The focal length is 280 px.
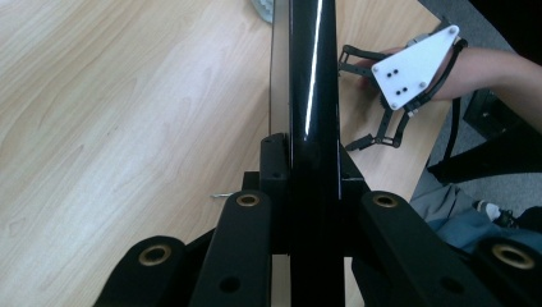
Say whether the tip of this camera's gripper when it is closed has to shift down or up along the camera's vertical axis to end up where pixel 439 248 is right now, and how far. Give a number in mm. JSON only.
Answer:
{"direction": "down", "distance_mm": 18}

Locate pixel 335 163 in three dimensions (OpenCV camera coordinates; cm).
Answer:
(1.8, 0.3, 8.0)

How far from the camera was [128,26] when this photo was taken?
34.2 centimetres

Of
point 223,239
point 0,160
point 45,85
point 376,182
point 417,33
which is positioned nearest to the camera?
point 223,239

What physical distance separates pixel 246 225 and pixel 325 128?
3.6 cm

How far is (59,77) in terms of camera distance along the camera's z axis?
314 mm

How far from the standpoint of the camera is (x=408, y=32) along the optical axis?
46.5 cm

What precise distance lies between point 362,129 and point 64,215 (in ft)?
1.287

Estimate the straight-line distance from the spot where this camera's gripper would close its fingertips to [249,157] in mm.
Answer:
254

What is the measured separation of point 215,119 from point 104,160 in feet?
0.447

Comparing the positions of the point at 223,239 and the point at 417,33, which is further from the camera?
the point at 417,33

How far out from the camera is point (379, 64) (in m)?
0.295

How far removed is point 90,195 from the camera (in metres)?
0.307

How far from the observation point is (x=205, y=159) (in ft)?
1.137

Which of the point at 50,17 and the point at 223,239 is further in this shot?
the point at 50,17

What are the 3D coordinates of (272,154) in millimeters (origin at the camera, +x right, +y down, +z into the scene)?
(1, 0, 98)

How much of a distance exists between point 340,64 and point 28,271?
42.2 cm

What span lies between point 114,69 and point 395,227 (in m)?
0.363

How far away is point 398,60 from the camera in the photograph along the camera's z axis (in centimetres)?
28.9

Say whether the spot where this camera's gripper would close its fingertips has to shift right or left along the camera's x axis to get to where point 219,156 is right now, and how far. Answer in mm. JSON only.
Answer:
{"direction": "left", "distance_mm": 75}

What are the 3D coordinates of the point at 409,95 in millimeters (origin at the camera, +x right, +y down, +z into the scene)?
(148, -63, 296)

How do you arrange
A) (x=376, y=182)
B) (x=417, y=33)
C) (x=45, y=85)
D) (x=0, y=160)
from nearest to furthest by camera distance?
(x=0, y=160), (x=45, y=85), (x=376, y=182), (x=417, y=33)

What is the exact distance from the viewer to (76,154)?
0.308 meters

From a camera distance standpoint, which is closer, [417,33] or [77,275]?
[77,275]

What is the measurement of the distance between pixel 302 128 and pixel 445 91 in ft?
1.103

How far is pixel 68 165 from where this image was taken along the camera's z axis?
30.5cm

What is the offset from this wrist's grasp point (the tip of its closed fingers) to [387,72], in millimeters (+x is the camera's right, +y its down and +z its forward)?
(115, -89, 183)
